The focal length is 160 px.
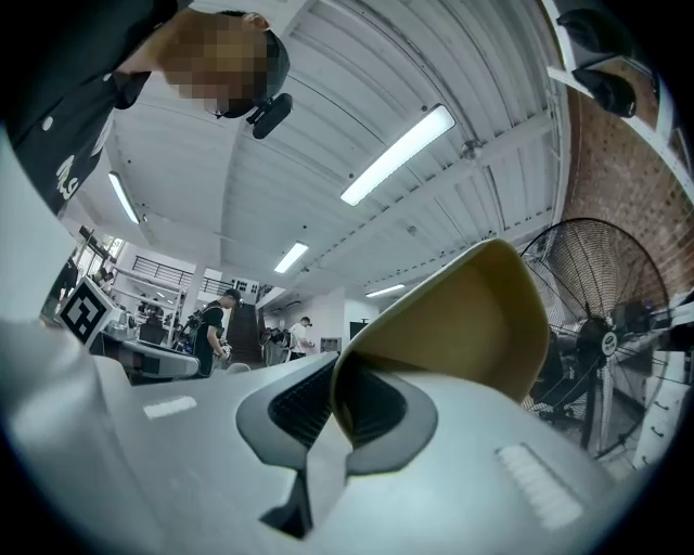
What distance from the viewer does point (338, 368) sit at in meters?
0.083

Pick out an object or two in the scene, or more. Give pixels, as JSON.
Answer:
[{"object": "container", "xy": [466, 325]}]

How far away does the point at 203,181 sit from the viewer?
1.563 meters

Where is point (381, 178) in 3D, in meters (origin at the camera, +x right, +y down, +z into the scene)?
(0.319, -0.841, 1.332)

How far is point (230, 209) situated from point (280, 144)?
1.363 meters

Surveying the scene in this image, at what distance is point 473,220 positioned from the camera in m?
2.233

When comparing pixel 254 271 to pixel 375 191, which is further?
pixel 254 271

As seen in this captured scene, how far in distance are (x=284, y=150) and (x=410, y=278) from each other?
3630 millimetres

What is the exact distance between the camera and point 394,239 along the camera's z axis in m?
2.818

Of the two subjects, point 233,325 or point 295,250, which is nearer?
point 295,250

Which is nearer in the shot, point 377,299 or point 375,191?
point 375,191

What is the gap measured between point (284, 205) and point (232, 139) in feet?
3.610

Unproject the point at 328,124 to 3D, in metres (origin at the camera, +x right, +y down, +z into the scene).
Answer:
(-0.158, -1.347, 1.184)

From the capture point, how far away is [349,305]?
4477 mm

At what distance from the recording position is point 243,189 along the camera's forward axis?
5.894 feet

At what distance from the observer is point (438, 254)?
3228mm

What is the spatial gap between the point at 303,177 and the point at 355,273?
2.837 meters

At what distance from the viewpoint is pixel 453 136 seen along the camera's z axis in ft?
3.809
